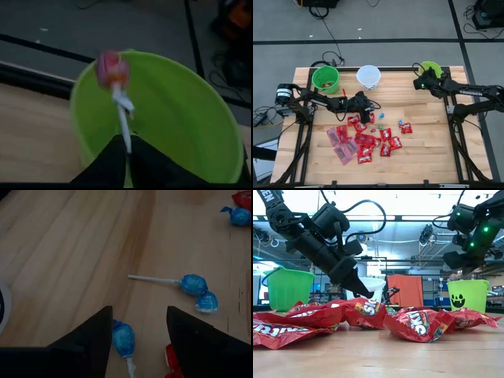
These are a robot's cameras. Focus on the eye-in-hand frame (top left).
horizontal and vertical gripper correction for the pink lollipop at 112,66 (centimeters): 0.9 to the left, 4.0 up
remaining stroke from the gripper tips to the pink lollipop at 112,66 (centimeters): 1.2
the green bucket at 185,125 depth from viewpoint (centimeters): 21.9
the green bucket at 185,125 left-right relation to gripper: right
